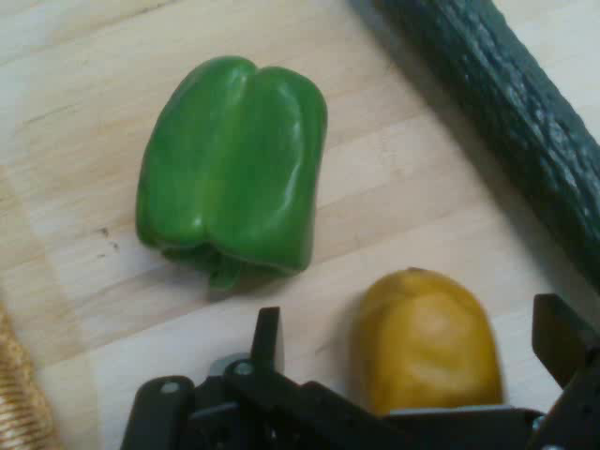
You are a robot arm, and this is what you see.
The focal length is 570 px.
The estimated distance from the green pepper near (233, 168) to the yellow fruit near (427, 341) is 0.09 m.
From one end to the other, the green pepper is roughly 0.09 m.
The breadth of the green pepper is about 0.06 m.
The depth of the green pepper is 0.20 m.
